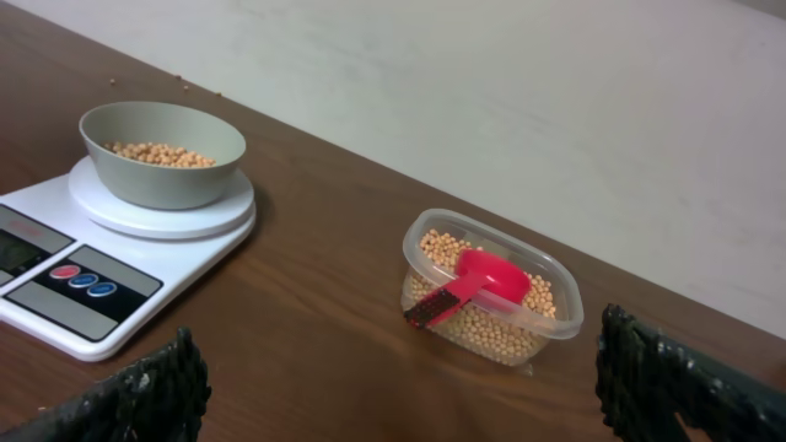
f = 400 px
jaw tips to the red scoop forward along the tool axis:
0.21 m
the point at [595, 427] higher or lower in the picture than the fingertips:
Lower
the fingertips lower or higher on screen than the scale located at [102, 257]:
Lower
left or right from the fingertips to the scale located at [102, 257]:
Left
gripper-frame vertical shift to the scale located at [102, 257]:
0.07 m down
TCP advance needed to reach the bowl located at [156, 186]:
0.20 m
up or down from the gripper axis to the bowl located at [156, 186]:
Down
